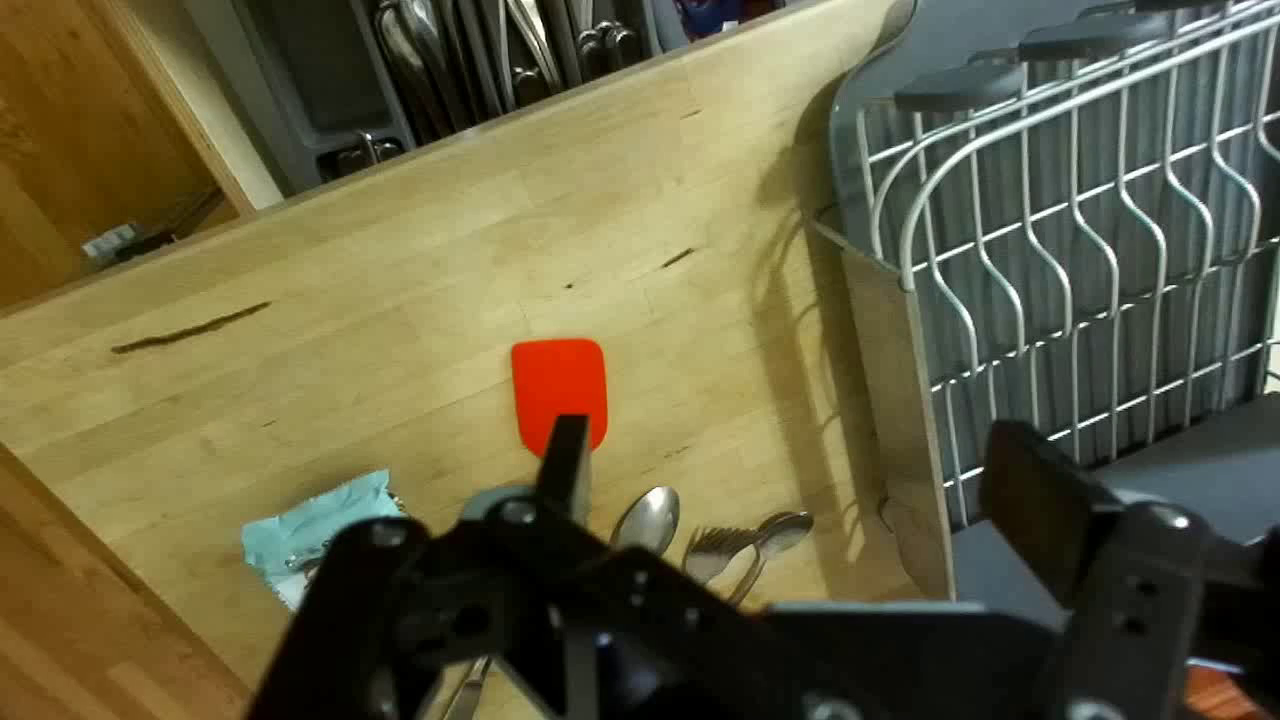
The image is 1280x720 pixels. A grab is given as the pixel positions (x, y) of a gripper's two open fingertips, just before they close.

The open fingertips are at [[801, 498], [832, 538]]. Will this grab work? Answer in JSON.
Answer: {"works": false, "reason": "slips"}

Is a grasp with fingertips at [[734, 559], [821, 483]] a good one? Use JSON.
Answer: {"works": false, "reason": "blocked"}

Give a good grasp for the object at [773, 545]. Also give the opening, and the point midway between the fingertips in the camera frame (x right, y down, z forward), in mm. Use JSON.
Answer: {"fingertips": [[758, 500], [805, 546]], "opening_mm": 69, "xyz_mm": [103, 122, 552]}

